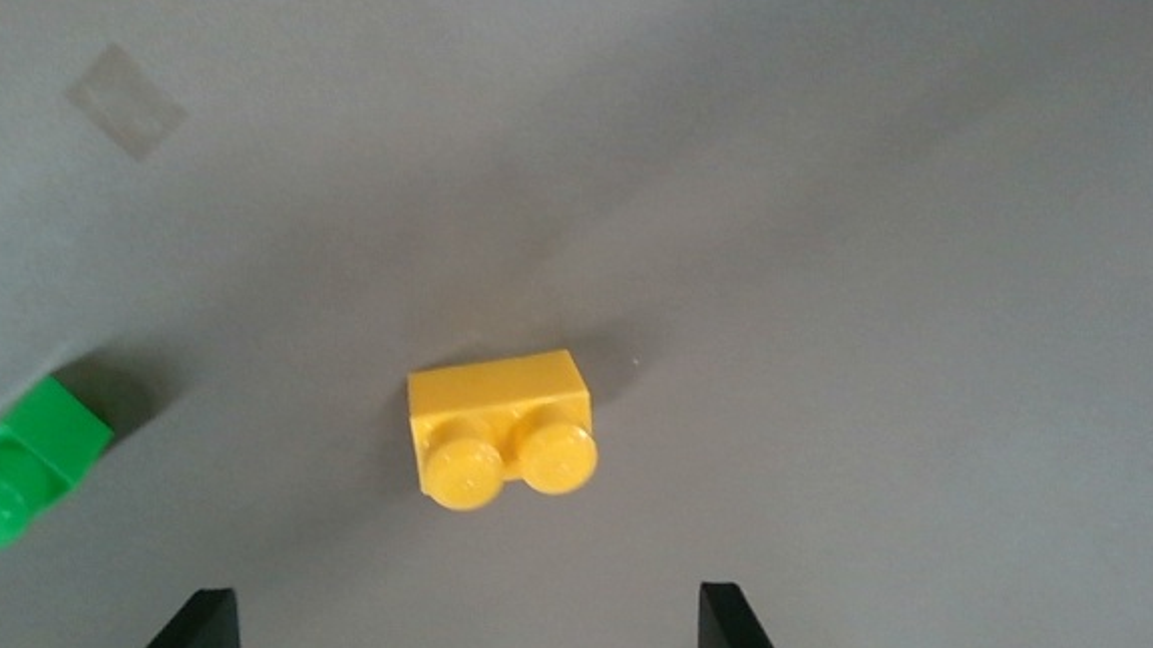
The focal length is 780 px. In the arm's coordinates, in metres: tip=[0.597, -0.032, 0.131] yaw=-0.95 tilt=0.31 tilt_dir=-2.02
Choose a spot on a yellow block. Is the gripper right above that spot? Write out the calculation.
Yellow block: at (500, 420)
Spot straight below the gripper: (436, 348)
Error right in the picture ≈ 0.019 m
Error up in the picture ≈ -0.015 m
Picture right, in the arm's axes = (cos(yaw), sin(yaw)) = (cos(-0.95), sin(-0.95)) = (0.582, -0.813)
Picture up, in the arm's axes = (-sin(yaw), cos(yaw)) = (0.813, 0.582)
Move = error right × picture right + error up × picture up = 0.019 × (0.582, -0.813) + (-0.015) × (0.813, 0.582) = (-0.001, -0.024) m
New position = tip + move = (0.597, -0.032) + (-0.001, -0.024) = (0.596, -0.056) m
Length of the move = √((-0.001)² + (-0.024)²) = 0.024 m
Lined up (within 0.02 m)? 0.024 ≥ 0.02, so no
